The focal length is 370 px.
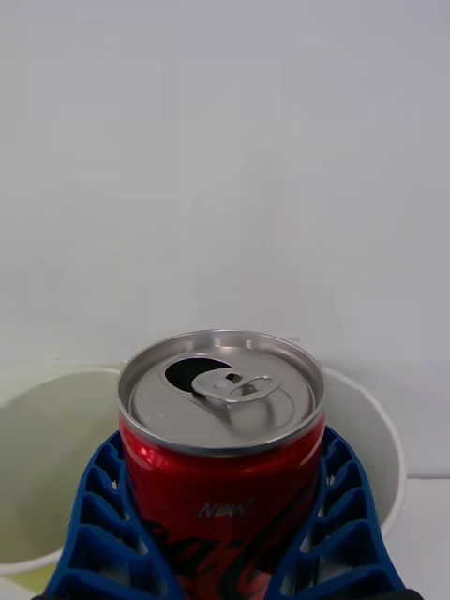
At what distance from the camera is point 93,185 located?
311 millimetres

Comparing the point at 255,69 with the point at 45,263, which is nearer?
the point at 255,69

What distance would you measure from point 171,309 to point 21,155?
0.188 m

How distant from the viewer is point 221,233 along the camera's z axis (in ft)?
1.062

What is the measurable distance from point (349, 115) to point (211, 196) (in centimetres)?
11.9

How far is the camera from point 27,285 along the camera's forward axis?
375 mm

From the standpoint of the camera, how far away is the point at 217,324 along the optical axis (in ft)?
1.250

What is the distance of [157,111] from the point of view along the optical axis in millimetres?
277

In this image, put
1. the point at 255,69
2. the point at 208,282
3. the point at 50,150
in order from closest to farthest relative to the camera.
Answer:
1. the point at 255,69
2. the point at 50,150
3. the point at 208,282

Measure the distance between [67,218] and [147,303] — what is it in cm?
10.9

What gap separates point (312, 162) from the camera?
285 mm

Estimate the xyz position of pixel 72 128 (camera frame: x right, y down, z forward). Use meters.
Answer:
(-0.117, -0.137, 0.287)

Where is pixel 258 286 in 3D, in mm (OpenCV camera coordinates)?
(35, -15, 350)

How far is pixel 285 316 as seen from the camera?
0.366 metres

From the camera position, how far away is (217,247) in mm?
331

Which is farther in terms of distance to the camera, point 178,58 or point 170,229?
point 170,229

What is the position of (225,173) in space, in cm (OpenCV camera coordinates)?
(0.3, -10.4, 29.6)

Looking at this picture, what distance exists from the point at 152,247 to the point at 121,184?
2.41 inches

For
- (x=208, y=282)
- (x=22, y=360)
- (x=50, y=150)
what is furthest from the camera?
(x=22, y=360)

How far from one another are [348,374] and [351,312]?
85 millimetres

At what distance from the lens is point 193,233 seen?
1.070 feet

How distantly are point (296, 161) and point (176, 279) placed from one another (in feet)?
0.494

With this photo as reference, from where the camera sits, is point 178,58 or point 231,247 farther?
point 231,247
